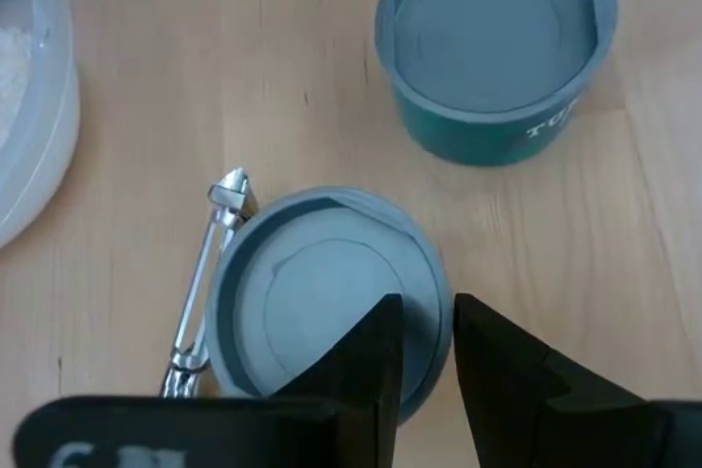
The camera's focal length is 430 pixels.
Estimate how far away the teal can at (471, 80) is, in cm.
11.1
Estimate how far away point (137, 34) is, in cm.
18.0
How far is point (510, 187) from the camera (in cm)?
13.8
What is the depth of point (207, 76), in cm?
16.9
